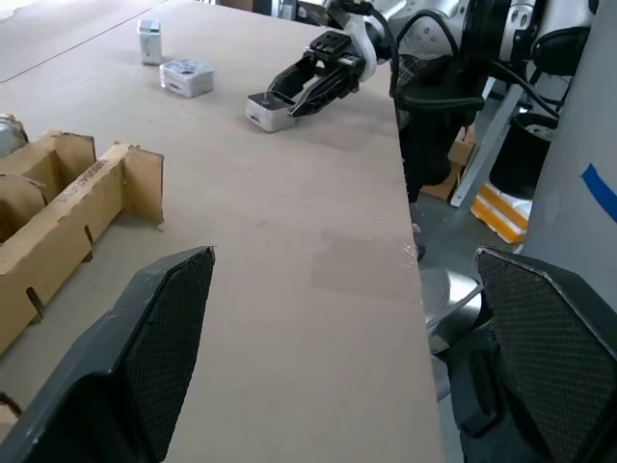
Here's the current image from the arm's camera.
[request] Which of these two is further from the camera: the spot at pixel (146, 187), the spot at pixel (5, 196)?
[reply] The spot at pixel (146, 187)
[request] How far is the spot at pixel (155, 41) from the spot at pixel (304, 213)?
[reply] 30 cm
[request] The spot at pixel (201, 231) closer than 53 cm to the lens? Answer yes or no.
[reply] Yes
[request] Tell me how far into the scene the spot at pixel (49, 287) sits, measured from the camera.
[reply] 19 cm
